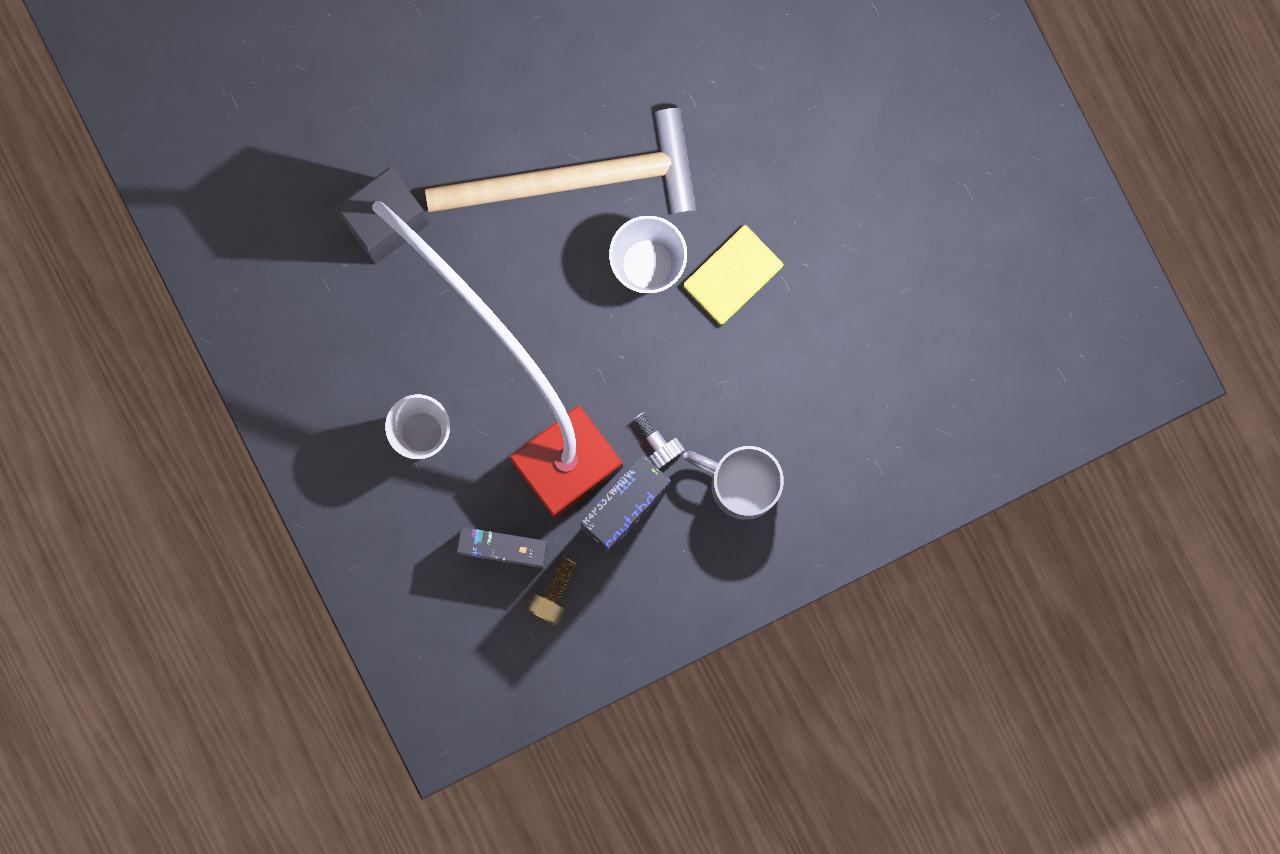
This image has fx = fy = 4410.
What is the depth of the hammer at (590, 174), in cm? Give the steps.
Actual size ≈ 27.7 cm
Edge pixels: (427, 200), (687, 159)
Size in pixels = sqrt((687 - 427)^2 + (200 - 159)^2) = 263 px
Distance from the camera = focal length * actual size / size in pixels = 4410 * 27.7 / 263 = 464.5 cm
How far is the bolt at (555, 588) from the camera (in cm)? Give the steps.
Actual size ≈ 6.8 cm
Edge pixels: (541, 617), (569, 560)
Size in pixels = sqrt((569 - 541)^2 + (617 - 560)^2) = 64 px
Distance from the camera = focal length * actual size / size in pixels = 4410 * 6.8 / 64 = 468.6 cm
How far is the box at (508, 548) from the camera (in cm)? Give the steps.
Actual size ≈ 9.0 cm
Edge pixels: (459, 540), (545, 554)
Size in pixels = sqrt((545 - 459)^2 + (554 - 540)^2) = 87 px
Distance from the camera = focal length * actual size / size in pixels = 4410 * 9.0 / 87 = 456.2 cm
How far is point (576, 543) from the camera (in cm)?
465.6
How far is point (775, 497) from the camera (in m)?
4.58
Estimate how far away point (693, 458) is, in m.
4.57
